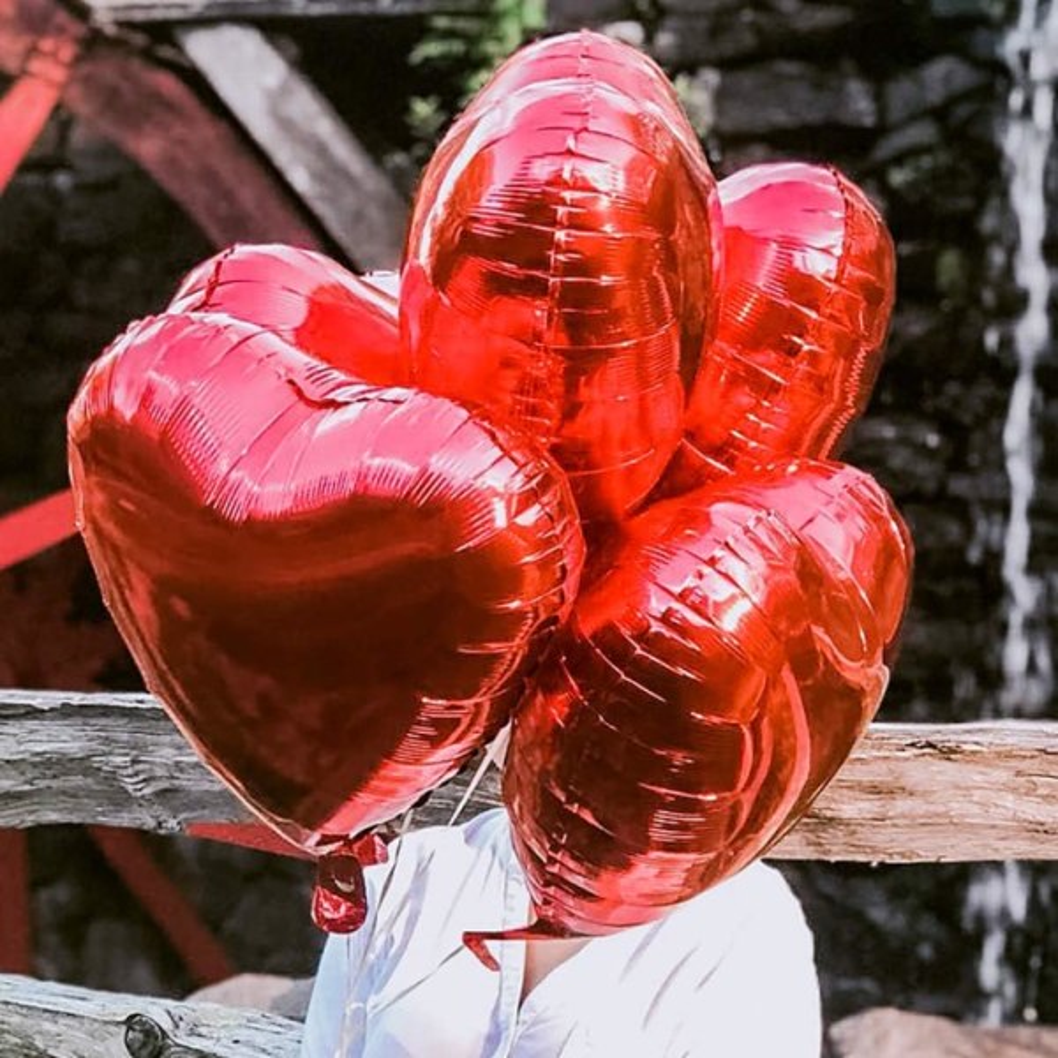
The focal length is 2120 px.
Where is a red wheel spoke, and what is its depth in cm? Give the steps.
Pixel: (164, 903)
Endpoints: (103, 827), (223, 979)
Apparent span = √((223 − 103)² + (979 − 827)²) = 194 px
True span ≈ 37.9 cm
Depth = focal length × true span ÷ apparent span = 2120 × 37.9 ÷ 194 = 414.2 cm
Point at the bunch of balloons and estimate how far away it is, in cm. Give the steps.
Pixel: (521, 498)
Endpoints: (182, 723), (887, 258)
Apparent span = √((887 − 182)² + (723 − 258)²) = 845 px
True span ≈ 72.7 cm
Depth = focal length × true span ÷ apparent span = 2120 × 72.7 ÷ 845 = 182.4 cm
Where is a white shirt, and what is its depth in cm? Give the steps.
Pixel: (588, 997)
Endpoints: (323, 958), (817, 983)
Apparent span = √((817 − 323)² + (983 − 958)²) = 495 px
True span ≈ 49.8 cm
Depth = focal length × true span ÷ apparent span = 2120 × 49.8 ÷ 495 = 213.3 cm
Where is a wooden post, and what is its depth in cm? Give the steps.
Pixel: (302, 140)
Endpoints: (207, 27), (399, 260)
Apparent span = √((399 − 207)² + (260 − 27)²) = 302 px
True span ≈ 53.2 cm
Depth = focal length × true span ÷ apparent span = 2120 × 53.2 ÷ 302 = 373.5 cm
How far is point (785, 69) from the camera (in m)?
3.704
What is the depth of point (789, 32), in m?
3.692
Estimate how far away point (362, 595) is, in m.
1.782
